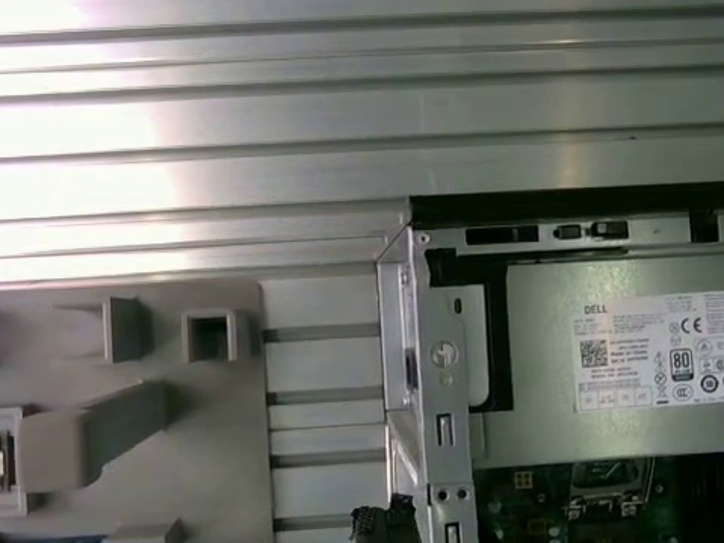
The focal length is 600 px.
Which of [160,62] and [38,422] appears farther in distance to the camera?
[160,62]

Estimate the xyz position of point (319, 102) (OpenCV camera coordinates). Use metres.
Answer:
(-0.028, -0.110, 0.392)

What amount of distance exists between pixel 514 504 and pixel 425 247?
218 millimetres

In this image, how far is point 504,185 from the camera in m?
0.394

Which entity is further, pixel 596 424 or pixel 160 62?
pixel 160 62

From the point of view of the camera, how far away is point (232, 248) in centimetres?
38.3

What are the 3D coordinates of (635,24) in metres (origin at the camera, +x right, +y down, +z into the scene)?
(0.183, -0.164, 0.406)

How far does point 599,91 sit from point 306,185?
204 millimetres

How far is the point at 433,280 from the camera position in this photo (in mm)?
215

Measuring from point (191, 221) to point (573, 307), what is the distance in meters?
0.249

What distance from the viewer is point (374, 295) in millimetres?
385

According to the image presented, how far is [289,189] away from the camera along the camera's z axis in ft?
1.270

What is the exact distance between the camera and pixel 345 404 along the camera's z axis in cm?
37.8

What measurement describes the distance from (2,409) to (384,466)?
0.236 metres

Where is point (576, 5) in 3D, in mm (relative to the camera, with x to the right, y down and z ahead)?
(143, -177, 405)

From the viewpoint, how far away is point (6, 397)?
0.361 m

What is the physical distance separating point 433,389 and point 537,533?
0.663 ft

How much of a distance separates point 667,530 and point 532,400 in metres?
0.217

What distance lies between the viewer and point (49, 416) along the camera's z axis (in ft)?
0.754

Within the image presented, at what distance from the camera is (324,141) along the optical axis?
39.1 centimetres
